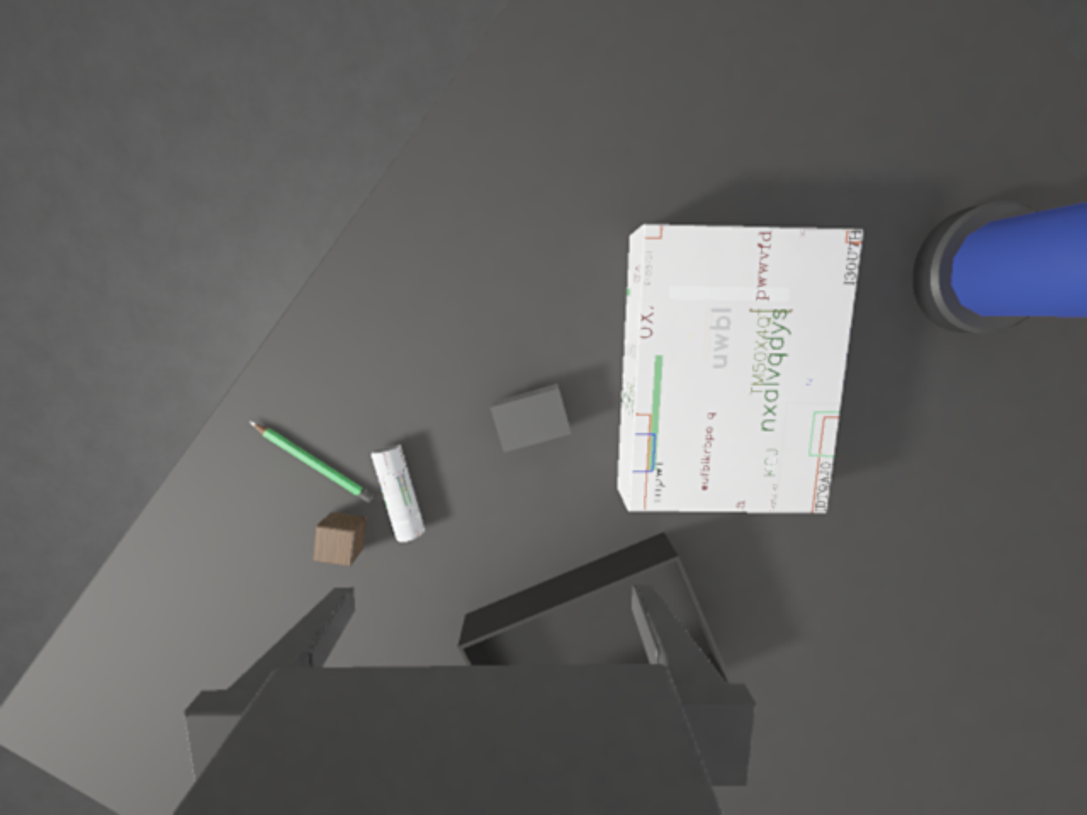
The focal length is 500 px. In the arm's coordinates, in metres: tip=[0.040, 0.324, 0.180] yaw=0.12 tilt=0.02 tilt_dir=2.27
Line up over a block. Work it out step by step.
Block: at (530, 418)
Going straight down, the gripper lands at: (519, 424)
Offset right in the image ~ 0.008 m
Offset up in the image ~ 0.004 m
Image right, in the arm's axes = (cos(yaw), sin(yaw)) = (cos(0.12), sin(0.12)) = (0.993, 0.120)
Image up, in the arm's axes = (-sin(yaw), cos(yaw)) = (-0.120, 0.993)
Move = offset right * image right + offset up * image up = 0.008 * (0.993, 0.120) + 0.004 * (-0.120, 0.993) = (0.007, 0.005) m
Goal = tip + move = (0.040, 0.324) + (0.007, 0.005) = (0.047, 0.329) m
Length of the move = sqrt(0.007**2 + 0.005**2) = 0.009 m
Lined up to begin with (within 0.02 m)? 0.009 < 0.02, so yes
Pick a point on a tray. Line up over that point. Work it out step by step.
Tray: at (590, 618)
Going straight down, the gripper lands at: (519, 424)
Offset right in the image ~ 0.056 m
Offset up in the image ~ -0.169 m
Image right, in the arm's axes = (cos(yaw), sin(yaw)) = (cos(0.12), sin(0.12)) = (0.993, 0.120)
Image up, in the arm's axes = (-sin(yaw), cos(yaw)) = (-0.120, 0.993)
Move = offset right * image right + offset up * image up = 0.056 * (0.993, 0.120) + (-0.169) * (-0.120, 0.993) = (0.076, -0.161) m
Goal = tip + move = (0.040, 0.324) + (0.076, -0.161) = (0.116, 0.163) m
Length of the move = sqrt(0.076**2 + (-0.161)**2) = 0.178 m
Lined up to begin with (within 0.02 m)? 0.178 >= 0.02, so no
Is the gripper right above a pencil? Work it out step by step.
Pencil: at (315, 462)
Going straight down, the gripper lands at: (519, 424)
Offset right in the image ~ -0.156 m
Offset up in the image ~ -0.034 m
Image right, in the arm's axes = (cos(yaw), sin(yaw)) = (cos(0.12), sin(0.12)) = (0.993, 0.120)
Image up, in the arm's axes = (-sin(yaw), cos(yaw)) = (-0.120, 0.993)
Move = offset right * image right + offset up * image up = -0.156 * (0.993, 0.120) + (-0.034) * (-0.120, 0.993) = (-0.151, -0.052) m
Goal = tip + move = (0.040, 0.324) + (-0.151, -0.052) = (-0.111, 0.272) m
Length of the move = sqrt((-0.151)**2 + (-0.052)**2) = 0.160 m
Lined up (within 0.02 m)? 0.160 >= 0.02, so no
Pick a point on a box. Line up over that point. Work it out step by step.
Box: at (734, 365)
Going straight down, the gripper lands at: (519, 424)
Offset right in the image ~ 0.142 m
Offset up in the image ~ 0.044 m
Image right, in the arm's axes = (cos(yaw), sin(yaw)) = (cos(0.12), sin(0.12)) = (0.993, 0.120)
Image up, in the arm's axes = (-sin(yaw), cos(yaw)) = (-0.120, 0.993)
Move = offset right * image right + offset up * image up = 0.142 * (0.993, 0.120) + 0.044 * (-0.120, 0.993) = (0.136, 0.061) m
Goal = tip + move = (0.040, 0.324) + (0.136, 0.061) = (0.176, 0.385) m
Length of the move = sqrt(0.136**2 + 0.061**2) = 0.149 m
Lined up to begin with (within 0.02 m)? 0.149 >= 0.02, so no
